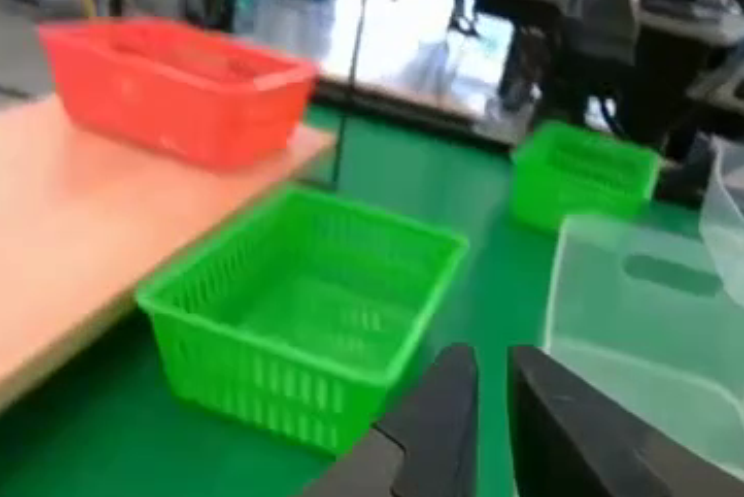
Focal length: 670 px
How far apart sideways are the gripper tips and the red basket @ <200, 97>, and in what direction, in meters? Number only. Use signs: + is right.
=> -0.143
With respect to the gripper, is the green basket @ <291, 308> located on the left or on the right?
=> left
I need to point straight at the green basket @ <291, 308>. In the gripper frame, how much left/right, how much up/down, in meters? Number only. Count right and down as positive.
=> -0.086, 0.098
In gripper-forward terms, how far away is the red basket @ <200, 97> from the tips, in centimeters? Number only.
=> 30.6
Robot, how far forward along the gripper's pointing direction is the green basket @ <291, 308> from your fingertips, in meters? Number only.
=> 0.250
